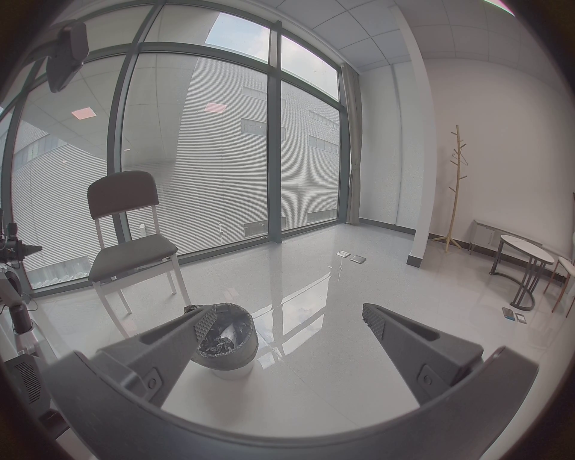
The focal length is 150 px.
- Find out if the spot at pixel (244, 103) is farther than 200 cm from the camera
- No.
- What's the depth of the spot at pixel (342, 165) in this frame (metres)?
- That's 2.46 m.
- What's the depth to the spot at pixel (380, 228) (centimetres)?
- I'd say 240 cm.
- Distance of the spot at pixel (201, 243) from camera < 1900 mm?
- Yes.
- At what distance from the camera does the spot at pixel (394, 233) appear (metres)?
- It's roughly 2.09 m from the lens.
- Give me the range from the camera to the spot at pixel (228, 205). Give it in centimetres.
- Maybe 148 cm.
